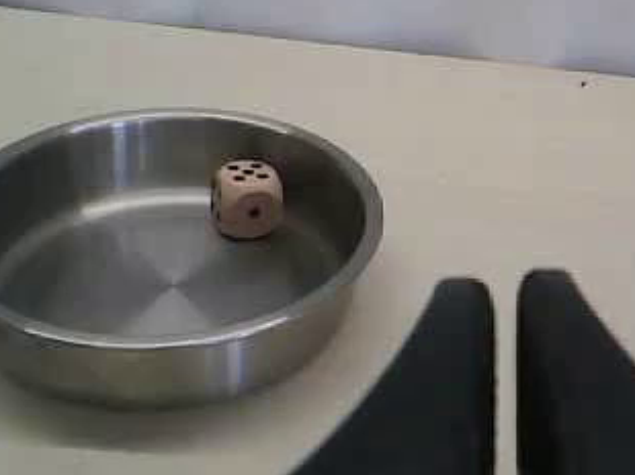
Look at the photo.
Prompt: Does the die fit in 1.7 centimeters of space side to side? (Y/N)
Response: N

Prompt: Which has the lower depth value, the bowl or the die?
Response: the bowl

